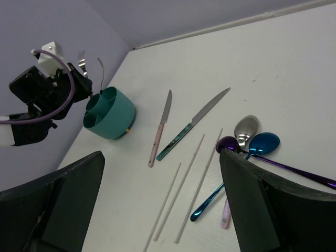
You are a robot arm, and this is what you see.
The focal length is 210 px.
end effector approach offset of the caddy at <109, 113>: 308mm
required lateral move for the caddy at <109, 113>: left
